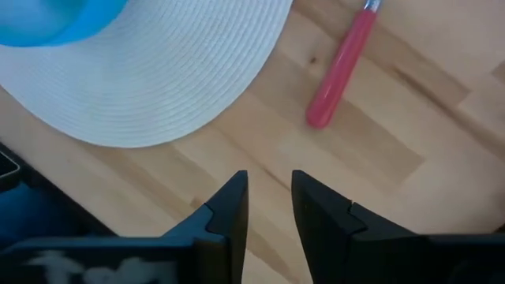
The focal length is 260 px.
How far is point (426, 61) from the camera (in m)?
0.19
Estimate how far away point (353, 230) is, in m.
0.06
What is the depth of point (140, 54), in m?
0.24
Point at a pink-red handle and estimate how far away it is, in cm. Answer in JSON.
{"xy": [338, 71], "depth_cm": 20.1}
